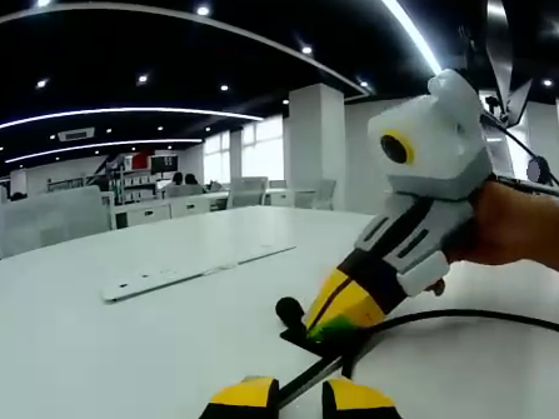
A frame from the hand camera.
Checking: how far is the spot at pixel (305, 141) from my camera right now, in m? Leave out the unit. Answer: 4.342
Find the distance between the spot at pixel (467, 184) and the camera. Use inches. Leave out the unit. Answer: 5.1
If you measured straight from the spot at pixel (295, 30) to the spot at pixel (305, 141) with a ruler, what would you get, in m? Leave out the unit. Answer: 1.979
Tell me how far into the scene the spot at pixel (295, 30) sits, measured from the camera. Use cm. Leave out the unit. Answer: 270.5
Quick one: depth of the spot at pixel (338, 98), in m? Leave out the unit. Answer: 4.396
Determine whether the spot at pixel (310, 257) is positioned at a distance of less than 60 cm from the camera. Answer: Yep
